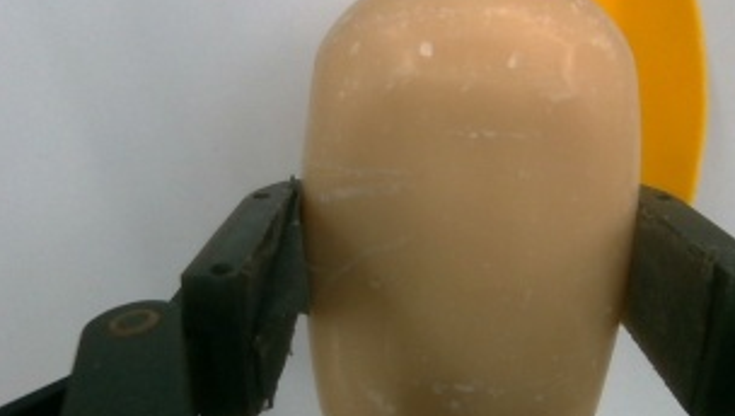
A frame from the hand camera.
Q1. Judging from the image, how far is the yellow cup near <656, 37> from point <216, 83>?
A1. Around 14.5 centimetres.

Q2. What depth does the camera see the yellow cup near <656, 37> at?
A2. Around 14.7 centimetres.

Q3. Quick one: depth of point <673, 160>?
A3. Around 15.5 centimetres.

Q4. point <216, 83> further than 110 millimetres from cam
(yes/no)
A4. Yes.

